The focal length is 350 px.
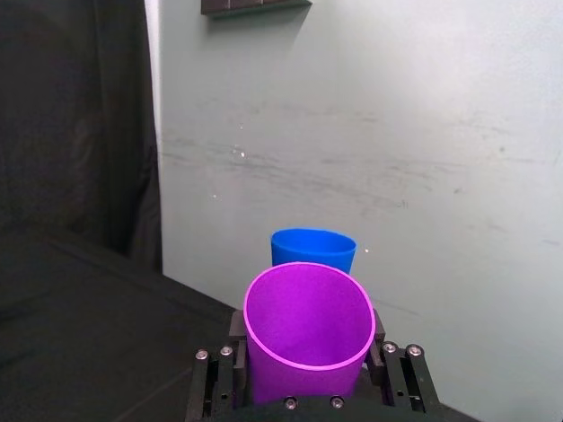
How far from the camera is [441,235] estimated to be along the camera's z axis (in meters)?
0.582

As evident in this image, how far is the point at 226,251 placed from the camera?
2.916 ft

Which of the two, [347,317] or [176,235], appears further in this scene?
[176,235]

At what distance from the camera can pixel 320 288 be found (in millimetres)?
164

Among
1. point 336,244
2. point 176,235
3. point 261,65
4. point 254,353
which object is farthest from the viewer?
point 176,235

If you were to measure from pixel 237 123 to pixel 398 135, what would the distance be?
36.8cm

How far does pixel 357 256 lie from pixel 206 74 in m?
0.546

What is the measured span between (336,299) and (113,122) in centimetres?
86.1

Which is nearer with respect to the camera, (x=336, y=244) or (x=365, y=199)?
(x=336, y=244)

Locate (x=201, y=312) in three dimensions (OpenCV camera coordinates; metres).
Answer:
(-0.109, 0.138, 0.481)

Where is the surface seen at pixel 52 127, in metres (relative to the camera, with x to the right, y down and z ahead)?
(-0.496, -0.182, 0.754)

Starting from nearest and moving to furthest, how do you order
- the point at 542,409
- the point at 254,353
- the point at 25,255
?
the point at 254,353
the point at 542,409
the point at 25,255

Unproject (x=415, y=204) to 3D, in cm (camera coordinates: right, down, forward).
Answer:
(22.6, -1.1, 59.8)

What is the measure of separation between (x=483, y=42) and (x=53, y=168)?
0.850 meters

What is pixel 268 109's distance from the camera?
2.450ft

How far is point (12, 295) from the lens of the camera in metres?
0.478

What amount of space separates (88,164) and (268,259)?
481mm

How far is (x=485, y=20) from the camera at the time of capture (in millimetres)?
499

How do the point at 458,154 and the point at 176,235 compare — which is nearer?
the point at 458,154

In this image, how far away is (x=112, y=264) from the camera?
60.2cm

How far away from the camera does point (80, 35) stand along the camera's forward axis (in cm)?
76.6

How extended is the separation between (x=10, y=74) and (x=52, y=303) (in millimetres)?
505

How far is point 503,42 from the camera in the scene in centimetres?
49.2
